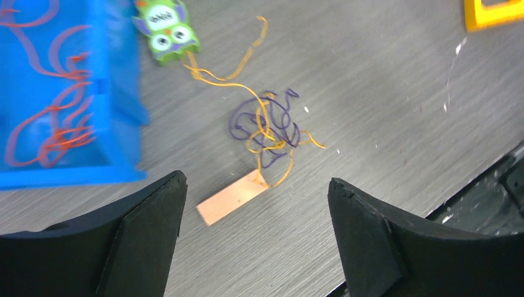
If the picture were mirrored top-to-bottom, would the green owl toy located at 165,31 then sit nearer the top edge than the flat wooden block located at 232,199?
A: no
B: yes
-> A: no
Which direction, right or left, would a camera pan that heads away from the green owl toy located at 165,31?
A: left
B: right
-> B: right
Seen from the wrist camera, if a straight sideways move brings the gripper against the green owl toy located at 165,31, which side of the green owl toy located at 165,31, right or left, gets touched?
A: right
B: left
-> A: right
